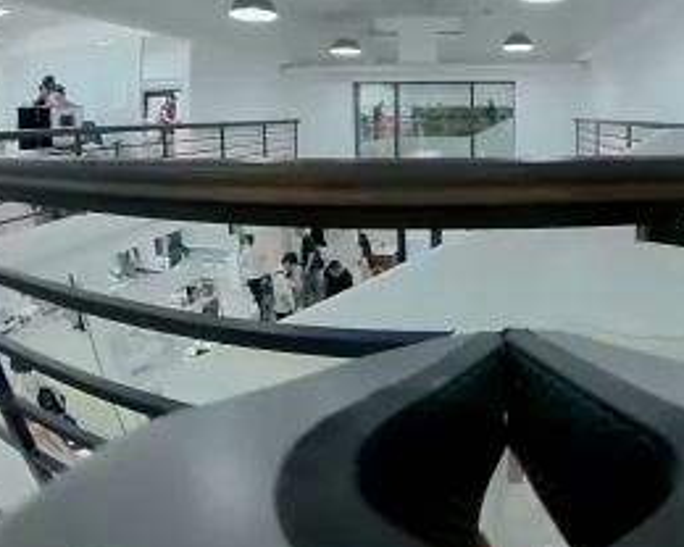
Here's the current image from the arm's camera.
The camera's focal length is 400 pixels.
Prompt: Estimate, in the real 3D scene, the distance from point 264,188 to point 269,216. In centimetres, please. No need to be exact. Don't use digits.
Response: Four centimetres.

Prompt: I want to know how far point 477,117 is from the camera. In centimetres, please. No need to be exact. Don't use digits.
Response: Five hundred fifty-eight centimetres.

Prompt: Compute the depth of point 324,348 in camera coordinates. In centimetres, please. No need to be exact. Don't use digits.
Response: Fifty-seven centimetres.

Prompt: i need the depth for point 269,216
In centimetres, please. No need to be exact. Don't use digits.
Response: Fifty centimetres.

Prompt: Depth-wise, point 509,95 or point 388,222: which comes first?
Response: Point 388,222.

Prompt: Tell me how far into the scene point 259,214 sits, measured from the camera. In centimetres, please. No need to be exact. Don't use digits.
Response: Fifty centimetres.

Prompt: Depth of point 264,188 from the viewer in centimetres? No need to be exact. Don't use digits.
Response: Forty-nine centimetres.

